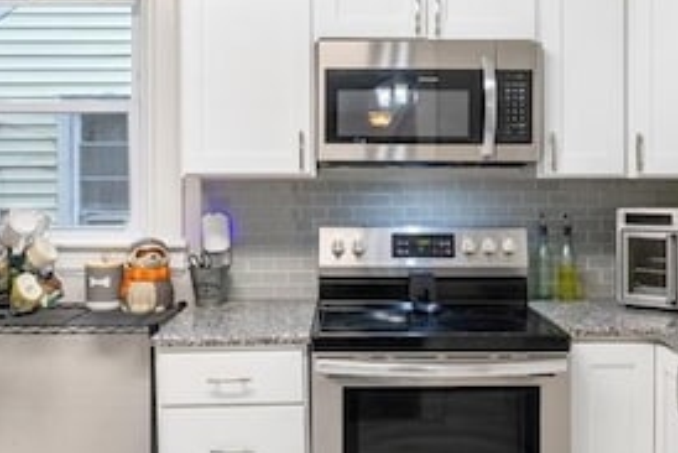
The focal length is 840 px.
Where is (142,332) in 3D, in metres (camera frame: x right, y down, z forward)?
(-0.69, 0.37, 2.99)

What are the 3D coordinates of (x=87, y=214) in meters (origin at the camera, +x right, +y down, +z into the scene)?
(-0.94, -0.05, 3.16)

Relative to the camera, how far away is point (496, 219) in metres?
3.01

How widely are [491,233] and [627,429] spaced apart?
777mm

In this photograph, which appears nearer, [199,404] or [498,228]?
[199,404]

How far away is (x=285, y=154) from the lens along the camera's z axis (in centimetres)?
270

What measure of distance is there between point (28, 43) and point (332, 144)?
133cm

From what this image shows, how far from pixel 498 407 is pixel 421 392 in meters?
0.22

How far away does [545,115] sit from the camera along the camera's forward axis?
269 cm

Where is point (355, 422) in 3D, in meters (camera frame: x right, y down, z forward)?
(0.05, 0.53, 2.32)

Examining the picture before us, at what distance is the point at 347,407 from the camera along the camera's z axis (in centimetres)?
232

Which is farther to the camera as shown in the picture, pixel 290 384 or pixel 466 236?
pixel 466 236

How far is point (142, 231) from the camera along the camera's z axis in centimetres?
311

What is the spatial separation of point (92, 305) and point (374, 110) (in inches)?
46.4

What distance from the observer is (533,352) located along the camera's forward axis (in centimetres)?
230

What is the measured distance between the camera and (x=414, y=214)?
299 cm

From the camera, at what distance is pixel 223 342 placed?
240 cm

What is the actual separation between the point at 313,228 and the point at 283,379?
751mm

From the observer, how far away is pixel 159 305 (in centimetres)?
287

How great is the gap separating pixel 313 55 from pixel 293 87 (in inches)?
4.8

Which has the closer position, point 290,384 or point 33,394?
point 290,384
